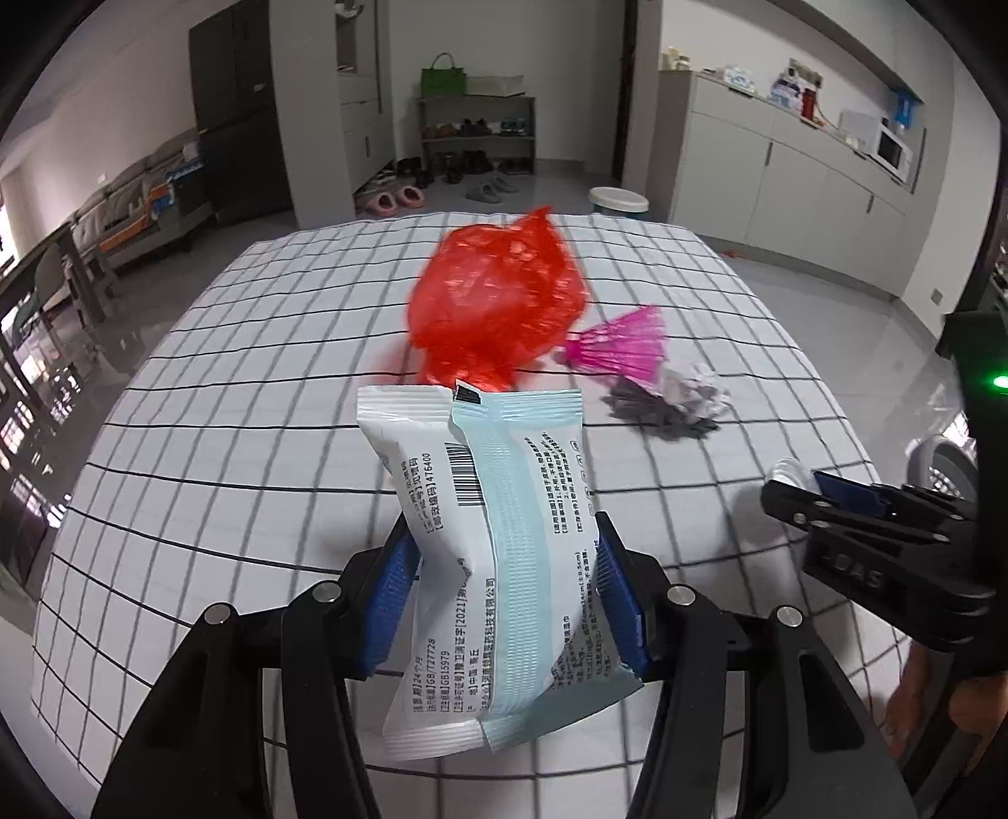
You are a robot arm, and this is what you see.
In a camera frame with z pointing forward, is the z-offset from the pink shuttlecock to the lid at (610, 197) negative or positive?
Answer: positive
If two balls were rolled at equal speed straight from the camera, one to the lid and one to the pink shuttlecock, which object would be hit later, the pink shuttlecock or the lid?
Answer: the lid
